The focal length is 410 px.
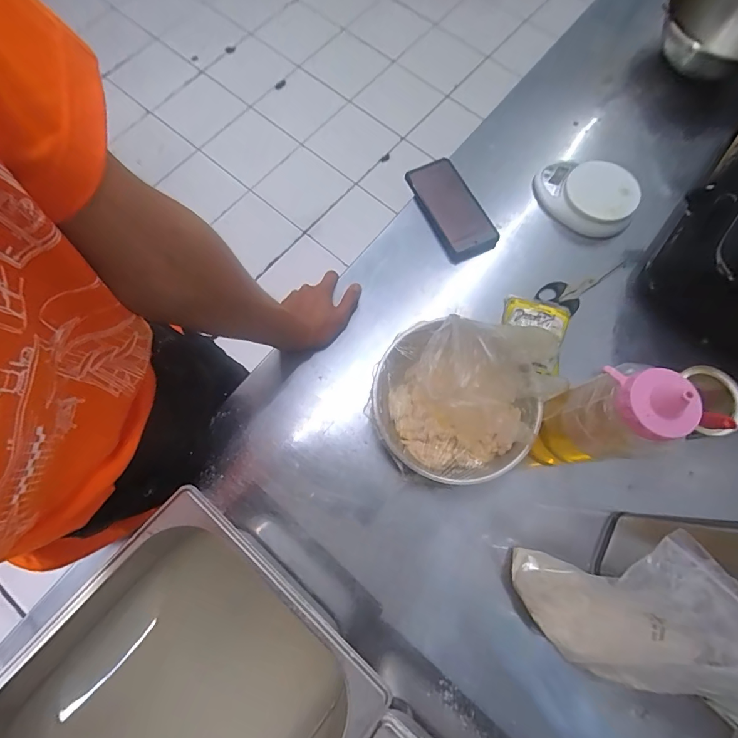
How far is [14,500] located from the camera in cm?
26.3

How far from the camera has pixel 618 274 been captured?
59.3cm

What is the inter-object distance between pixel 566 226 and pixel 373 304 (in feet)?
1.052

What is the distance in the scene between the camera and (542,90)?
69.2 centimetres

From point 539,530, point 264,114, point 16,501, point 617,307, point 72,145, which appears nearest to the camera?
point 72,145

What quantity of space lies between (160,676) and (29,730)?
0.108 metres

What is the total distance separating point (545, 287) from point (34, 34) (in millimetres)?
582

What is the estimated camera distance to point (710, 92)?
0.641 meters

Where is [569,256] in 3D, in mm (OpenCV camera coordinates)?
(300, -168, 617)

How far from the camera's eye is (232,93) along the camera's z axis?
174.6 cm

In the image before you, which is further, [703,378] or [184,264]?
[703,378]

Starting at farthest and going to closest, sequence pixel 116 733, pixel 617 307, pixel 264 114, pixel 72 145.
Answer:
pixel 264 114, pixel 617 307, pixel 116 733, pixel 72 145

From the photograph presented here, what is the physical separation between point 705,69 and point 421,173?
46.8 cm

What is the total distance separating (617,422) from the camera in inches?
13.98

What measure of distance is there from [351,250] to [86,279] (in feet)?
5.200

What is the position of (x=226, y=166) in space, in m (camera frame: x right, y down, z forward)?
(-0.683, -0.971, 1.979)

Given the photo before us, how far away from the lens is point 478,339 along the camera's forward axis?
1.525 feet

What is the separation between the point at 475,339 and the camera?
0.469 metres

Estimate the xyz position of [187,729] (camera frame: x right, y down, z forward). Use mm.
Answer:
(-176, 349, 399)

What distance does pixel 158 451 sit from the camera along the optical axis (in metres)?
0.529

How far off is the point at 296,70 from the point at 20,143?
193.9 cm

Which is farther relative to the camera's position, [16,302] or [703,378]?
[703,378]
